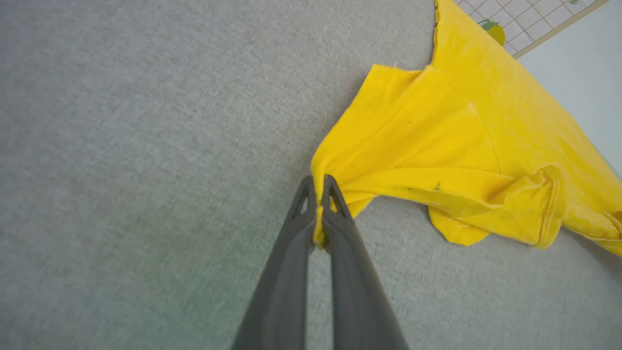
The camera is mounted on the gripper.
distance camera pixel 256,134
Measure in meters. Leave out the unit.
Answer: 0.128
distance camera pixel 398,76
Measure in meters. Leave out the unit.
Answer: 0.165
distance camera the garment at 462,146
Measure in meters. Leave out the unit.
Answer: 0.168
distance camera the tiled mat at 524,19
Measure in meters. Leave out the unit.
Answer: 0.641
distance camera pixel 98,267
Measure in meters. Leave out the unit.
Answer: 0.094
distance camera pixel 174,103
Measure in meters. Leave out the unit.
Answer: 0.118
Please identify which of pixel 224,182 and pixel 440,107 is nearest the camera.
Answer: pixel 224,182
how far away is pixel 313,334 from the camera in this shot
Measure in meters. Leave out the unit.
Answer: 0.117
